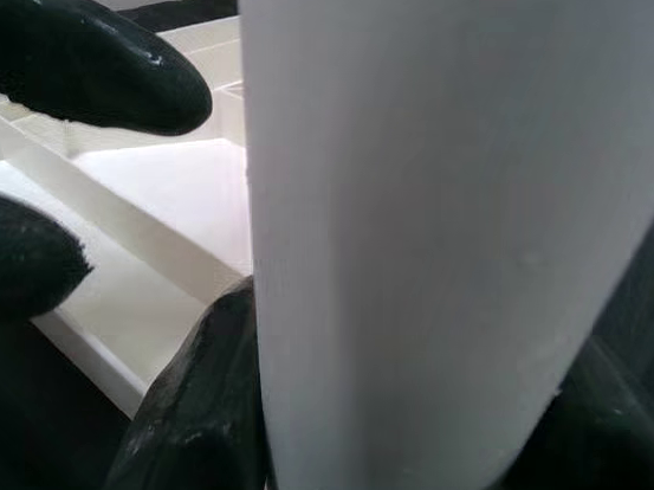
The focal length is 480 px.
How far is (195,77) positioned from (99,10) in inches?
0.97

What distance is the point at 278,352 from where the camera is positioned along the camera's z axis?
0.191 feet

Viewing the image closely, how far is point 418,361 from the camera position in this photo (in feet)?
0.171

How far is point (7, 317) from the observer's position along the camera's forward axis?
0.282ft

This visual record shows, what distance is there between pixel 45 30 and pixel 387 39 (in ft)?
0.312

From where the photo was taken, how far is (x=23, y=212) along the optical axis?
0.083 meters

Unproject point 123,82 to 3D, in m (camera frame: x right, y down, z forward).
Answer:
(-0.047, -0.037, 0.110)

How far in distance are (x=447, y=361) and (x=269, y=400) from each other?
0.94 inches

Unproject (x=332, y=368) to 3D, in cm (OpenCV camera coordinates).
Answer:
(0.1, 1.4, 5.4)

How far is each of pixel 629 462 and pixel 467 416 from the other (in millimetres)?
19

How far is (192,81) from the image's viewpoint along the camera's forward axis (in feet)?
0.370

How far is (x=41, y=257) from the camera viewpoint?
3.25 inches

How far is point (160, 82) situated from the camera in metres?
0.110

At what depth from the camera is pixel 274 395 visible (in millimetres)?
61

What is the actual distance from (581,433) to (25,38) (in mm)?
128

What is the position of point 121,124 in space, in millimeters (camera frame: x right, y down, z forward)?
(-51, -30, 118)

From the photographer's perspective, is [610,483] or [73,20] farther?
[73,20]

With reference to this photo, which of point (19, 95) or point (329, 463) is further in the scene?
point (19, 95)

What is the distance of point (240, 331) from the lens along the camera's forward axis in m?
0.066
